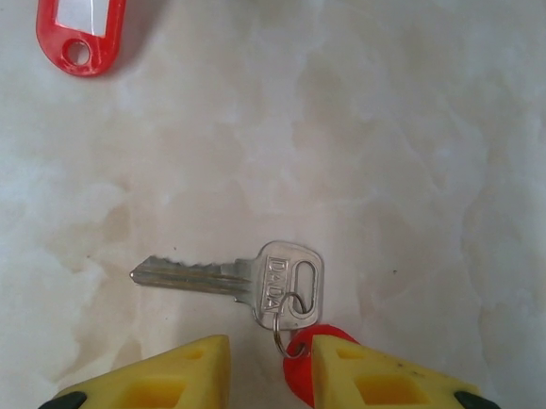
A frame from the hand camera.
With respect to the picture, does the silver key at (x=227, y=274) head down or up to reach the red plastic tag at (x=298, y=368)? -> down
Horizontally, is the silver key at (x=227, y=274) to the left or right of the gripper in the frame? -> left
